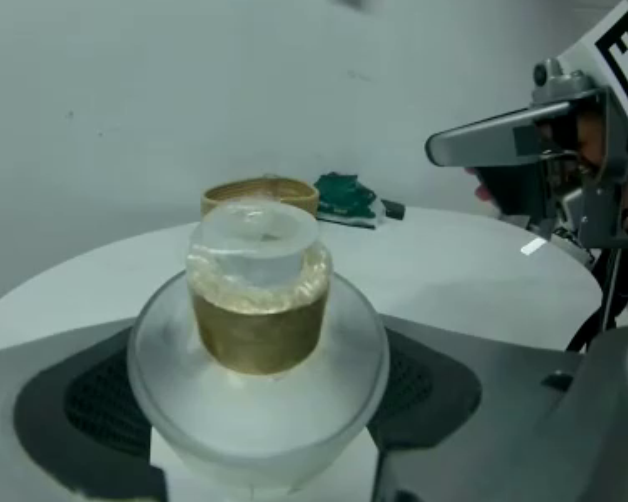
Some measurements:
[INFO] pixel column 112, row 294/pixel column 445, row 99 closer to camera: pixel column 112, row 294
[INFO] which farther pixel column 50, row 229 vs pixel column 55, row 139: pixel column 50, row 229
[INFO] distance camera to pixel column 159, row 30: 0.262 metres
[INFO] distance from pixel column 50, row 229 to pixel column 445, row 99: 1.036 metres
